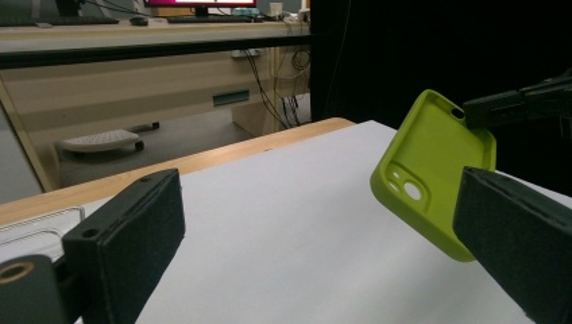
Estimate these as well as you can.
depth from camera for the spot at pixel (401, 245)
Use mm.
328 millimetres
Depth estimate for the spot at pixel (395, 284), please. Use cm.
28.3 centimetres
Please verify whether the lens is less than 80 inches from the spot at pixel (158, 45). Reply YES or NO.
YES
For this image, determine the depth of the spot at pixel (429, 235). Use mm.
159 millimetres
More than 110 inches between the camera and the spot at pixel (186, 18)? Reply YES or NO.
NO
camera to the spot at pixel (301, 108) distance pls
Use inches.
88.2 inches
